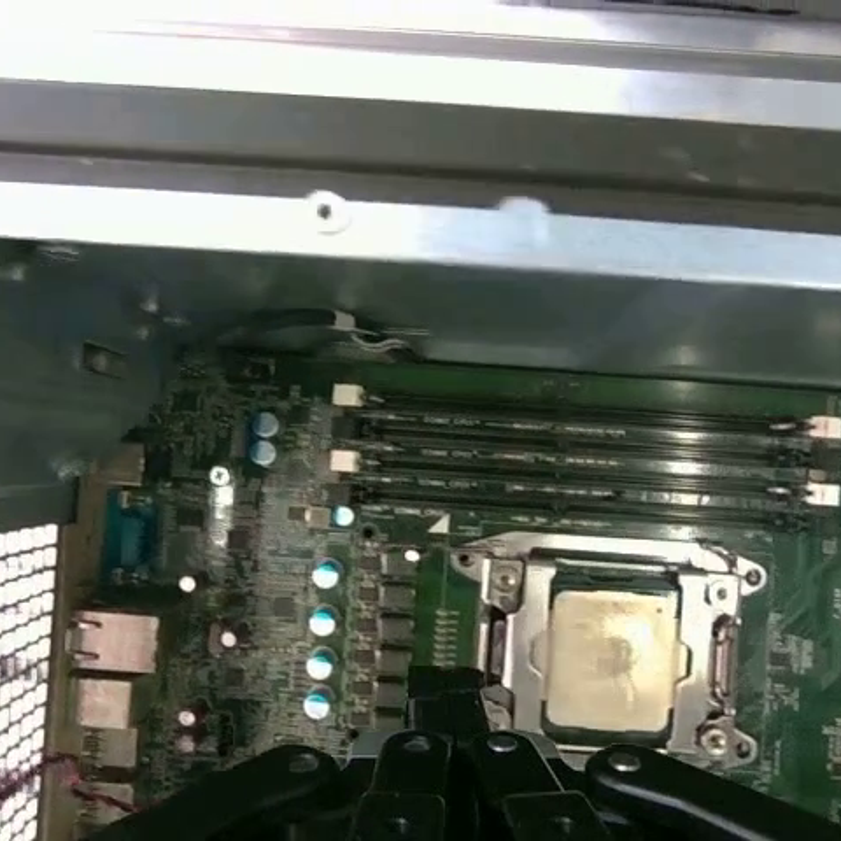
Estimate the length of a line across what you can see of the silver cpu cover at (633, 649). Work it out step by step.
Physical span ≈ 8.1 cm
Edge pixels: (480, 642), (735, 655)
Span in pixels = √((735 − 480)² + (655 − 642)²) = 255 px
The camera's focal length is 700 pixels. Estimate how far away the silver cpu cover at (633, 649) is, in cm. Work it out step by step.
Distance = focal length × physical span / span in pixels = 700 × 8.1 / 255 = 22.2 cm
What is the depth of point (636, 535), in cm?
22.5
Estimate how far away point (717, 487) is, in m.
0.23
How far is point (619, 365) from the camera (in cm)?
21.5
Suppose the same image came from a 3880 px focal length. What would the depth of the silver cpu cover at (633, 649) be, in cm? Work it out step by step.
Distance = focal length × physical span / span in pixels = 3880 × 8.1 / 255 = 123.2 cm
